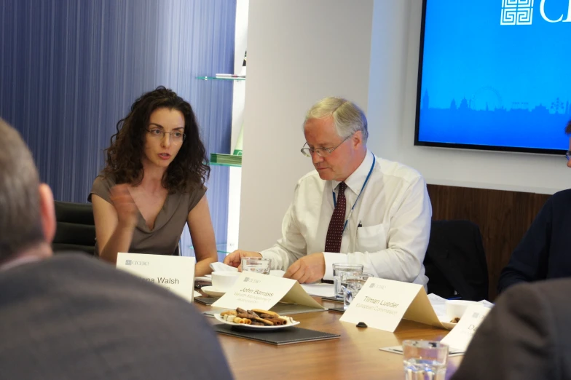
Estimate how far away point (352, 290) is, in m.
3.872
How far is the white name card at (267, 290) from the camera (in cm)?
382.7
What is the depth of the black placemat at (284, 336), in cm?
323.4
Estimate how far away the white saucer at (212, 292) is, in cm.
412.2
